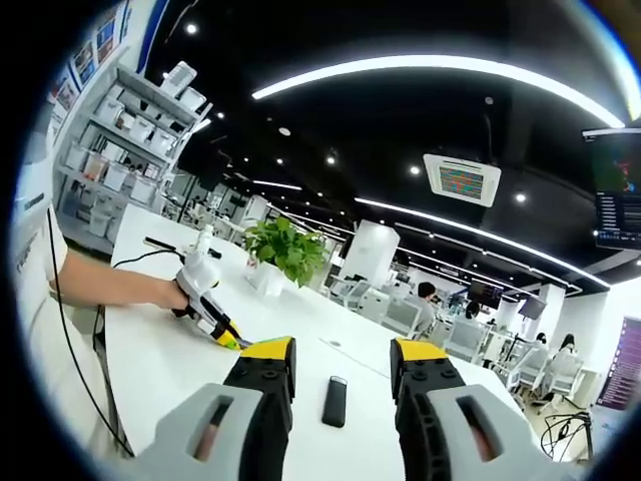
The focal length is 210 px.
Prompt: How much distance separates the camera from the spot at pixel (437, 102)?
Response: 1.77 m

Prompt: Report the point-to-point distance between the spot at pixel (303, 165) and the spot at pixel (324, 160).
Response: 0.67 m

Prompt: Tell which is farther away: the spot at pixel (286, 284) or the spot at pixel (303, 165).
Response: the spot at pixel (303, 165)

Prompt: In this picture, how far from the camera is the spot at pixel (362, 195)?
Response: 5.00 m

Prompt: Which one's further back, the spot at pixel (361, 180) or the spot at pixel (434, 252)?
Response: the spot at pixel (434, 252)

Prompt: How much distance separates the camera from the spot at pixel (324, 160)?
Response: 4.12 m

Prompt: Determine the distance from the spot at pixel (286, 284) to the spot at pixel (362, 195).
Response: 4.11 m

